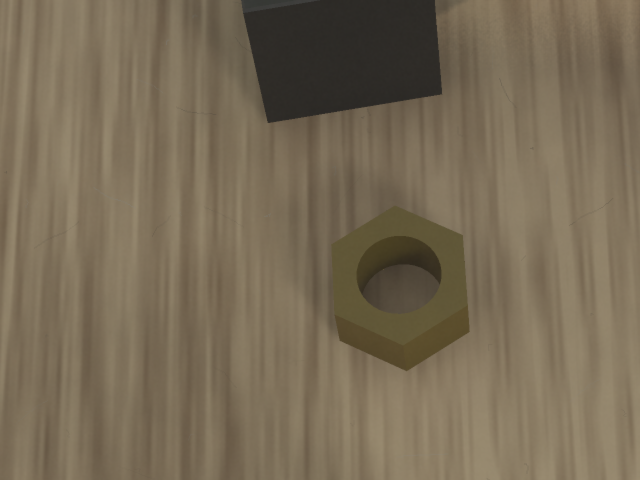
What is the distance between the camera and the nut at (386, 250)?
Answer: 70.8cm
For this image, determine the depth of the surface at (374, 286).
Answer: 71.7cm
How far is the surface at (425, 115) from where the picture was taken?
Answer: 73.9cm
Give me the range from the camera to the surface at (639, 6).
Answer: 74.9cm
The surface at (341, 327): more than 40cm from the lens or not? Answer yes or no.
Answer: yes
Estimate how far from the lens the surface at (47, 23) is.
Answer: 76.4cm
